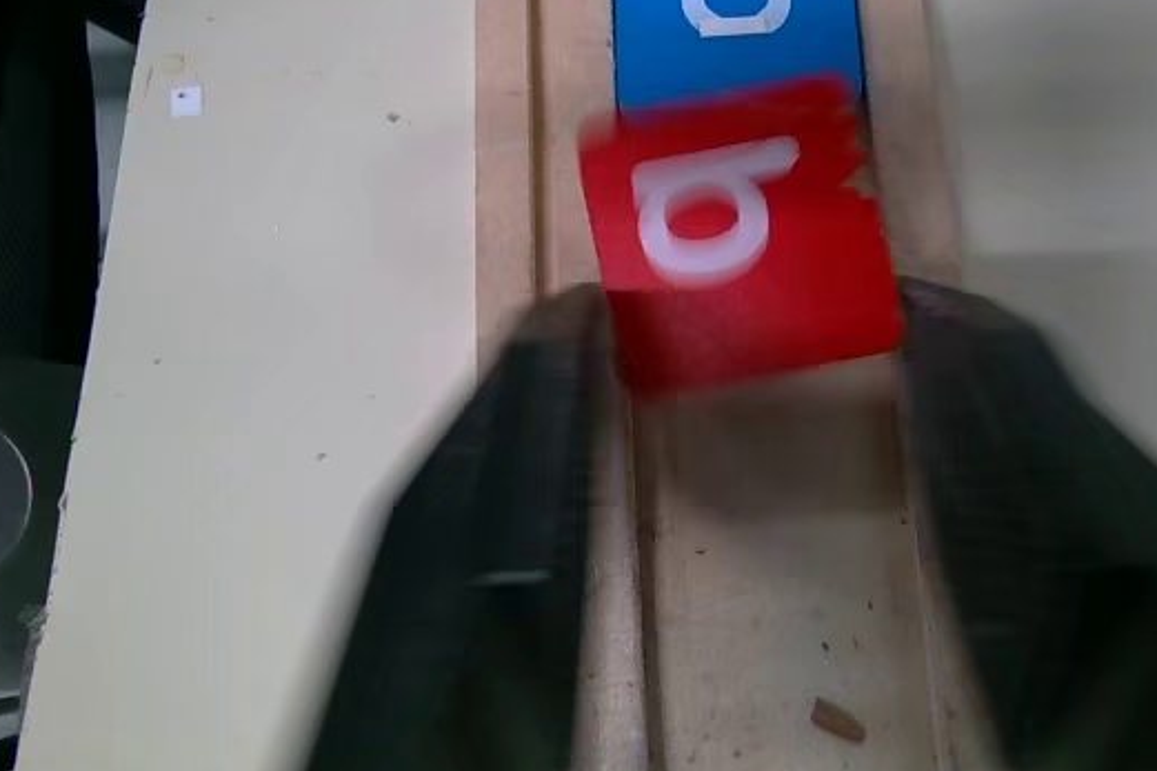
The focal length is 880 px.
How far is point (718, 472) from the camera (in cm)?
10.7
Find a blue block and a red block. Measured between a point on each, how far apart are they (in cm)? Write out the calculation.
Blue block: at (709, 23), depth ≈ 11.7 cm
Red block: at (745, 256), depth ≈ 9.6 cm
Offset across the image ≈ 3.1 cm
Depth offset = 11.7 - 9.6 = 2.1 cm
Straight-line distance = √(offset across the image² + depth offset²) = √(3.1² + 2.1²) = 3.7 cm
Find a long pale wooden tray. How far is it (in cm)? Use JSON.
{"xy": [758, 567], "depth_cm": 10.4}
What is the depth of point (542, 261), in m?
0.115
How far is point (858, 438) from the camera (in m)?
0.107
